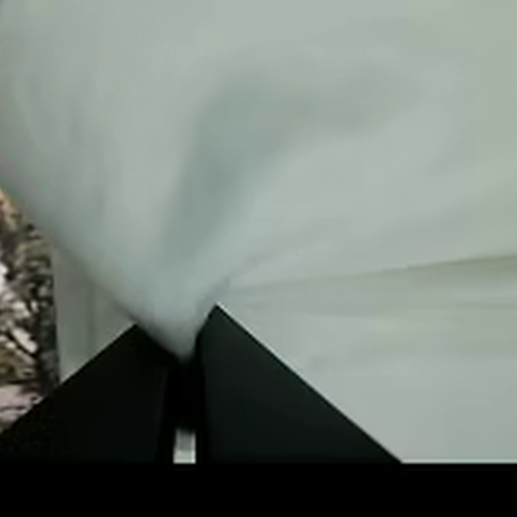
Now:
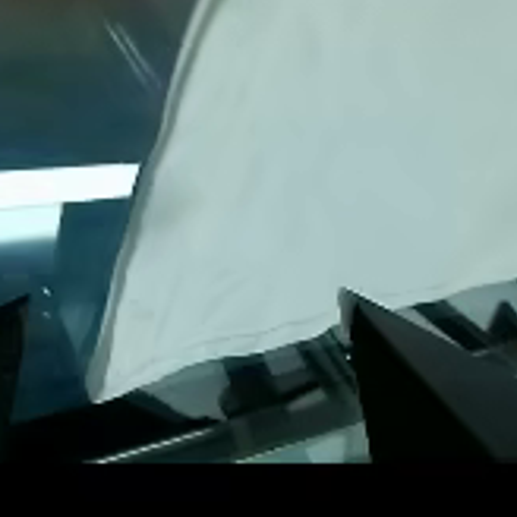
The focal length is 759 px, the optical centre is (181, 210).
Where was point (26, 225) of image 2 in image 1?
out of view
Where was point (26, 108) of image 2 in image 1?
out of view
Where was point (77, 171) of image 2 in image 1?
out of view
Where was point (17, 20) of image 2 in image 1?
out of view
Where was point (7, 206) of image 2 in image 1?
out of view
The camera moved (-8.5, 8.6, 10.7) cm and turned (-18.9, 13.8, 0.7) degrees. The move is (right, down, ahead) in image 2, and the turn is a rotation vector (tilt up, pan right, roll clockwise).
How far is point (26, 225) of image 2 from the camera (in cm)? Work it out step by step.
In image 1: out of view, so can't triangulate
Estimated depth ≈ 20.0 cm
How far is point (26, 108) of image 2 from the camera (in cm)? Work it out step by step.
In image 1: out of view, so can't triangulate
Estimated depth ≈ 17.5 cm
